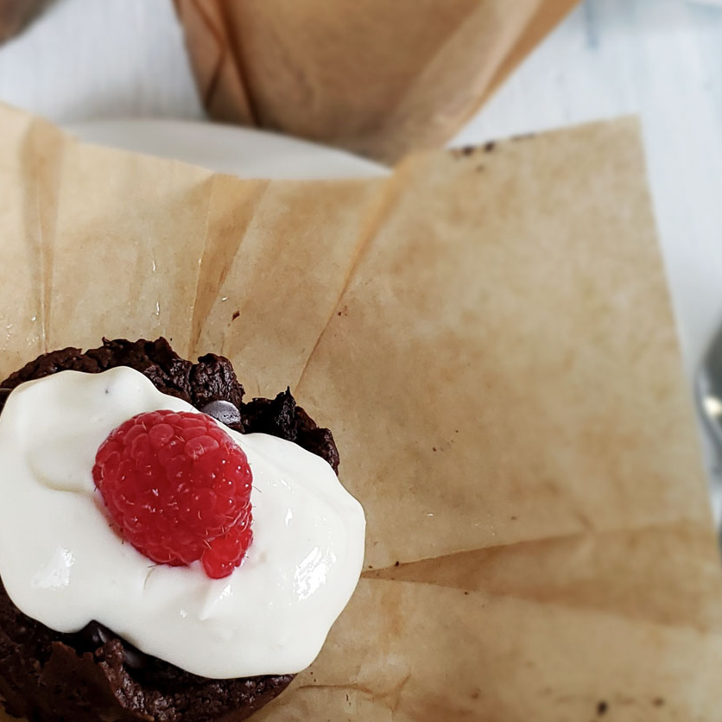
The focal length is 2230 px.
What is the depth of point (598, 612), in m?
0.309
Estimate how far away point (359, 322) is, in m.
0.339
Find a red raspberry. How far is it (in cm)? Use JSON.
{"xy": [177, 490], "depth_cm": 29.5}
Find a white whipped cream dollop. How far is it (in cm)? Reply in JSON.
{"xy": [143, 591], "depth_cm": 30.1}
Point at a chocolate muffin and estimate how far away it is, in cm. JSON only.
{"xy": [96, 655], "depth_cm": 30.1}
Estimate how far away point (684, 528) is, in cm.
30.9
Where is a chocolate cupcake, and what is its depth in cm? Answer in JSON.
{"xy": [142, 543], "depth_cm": 30.0}
